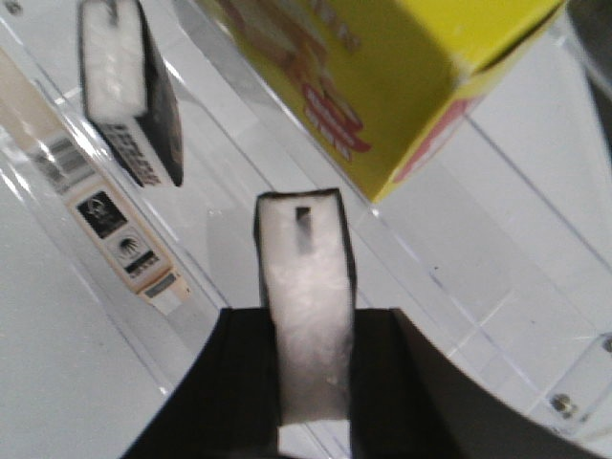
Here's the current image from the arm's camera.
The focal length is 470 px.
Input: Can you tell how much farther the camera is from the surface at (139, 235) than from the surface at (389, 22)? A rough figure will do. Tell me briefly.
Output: Looks like 123 millimetres.
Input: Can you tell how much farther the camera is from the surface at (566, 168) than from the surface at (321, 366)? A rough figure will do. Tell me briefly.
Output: Looks like 279 millimetres.
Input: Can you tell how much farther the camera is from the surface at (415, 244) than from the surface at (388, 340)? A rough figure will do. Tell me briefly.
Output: Looks like 244 millimetres.
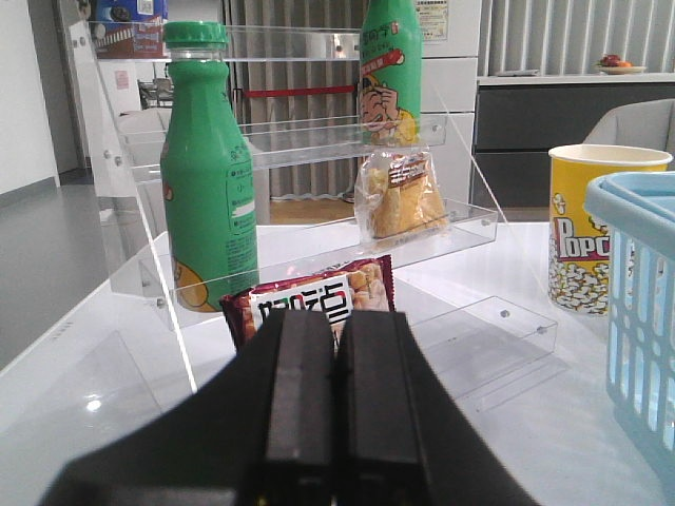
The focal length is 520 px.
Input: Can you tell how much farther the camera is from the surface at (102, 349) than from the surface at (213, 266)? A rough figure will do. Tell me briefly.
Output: Looks like 163 millimetres.
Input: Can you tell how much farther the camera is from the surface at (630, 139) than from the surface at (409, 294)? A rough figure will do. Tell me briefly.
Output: Looks like 941 millimetres.
